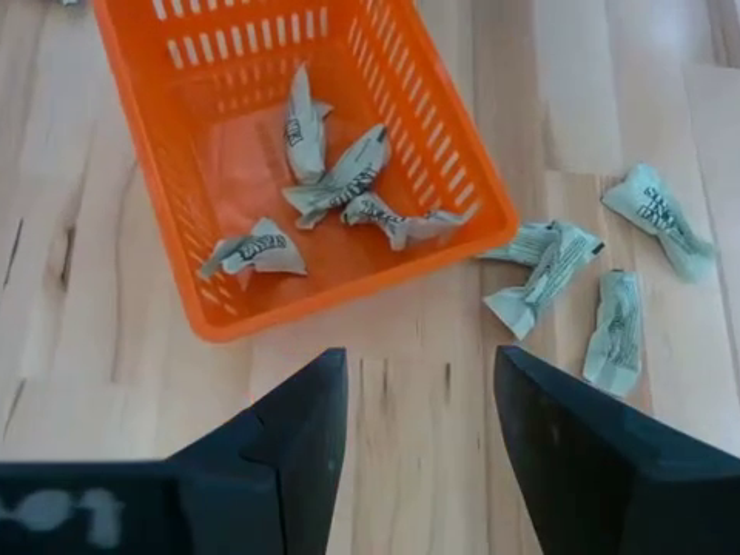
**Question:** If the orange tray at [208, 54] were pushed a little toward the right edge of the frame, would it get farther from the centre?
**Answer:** no

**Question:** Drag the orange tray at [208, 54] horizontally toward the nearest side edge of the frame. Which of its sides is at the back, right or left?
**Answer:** right

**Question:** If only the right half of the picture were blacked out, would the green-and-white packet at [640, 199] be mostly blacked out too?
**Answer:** yes

